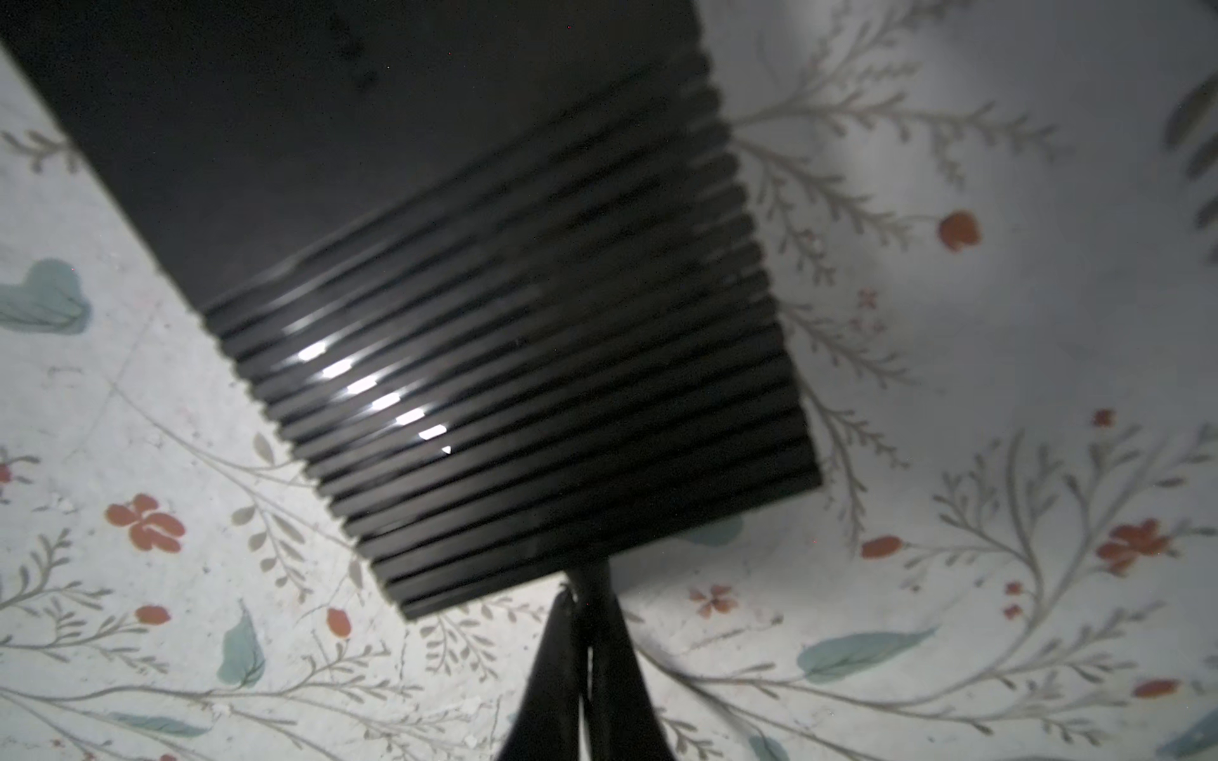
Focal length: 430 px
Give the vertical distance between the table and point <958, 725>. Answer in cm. Its height is 0.0 cm.
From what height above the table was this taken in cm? It's 7.5 cm up.
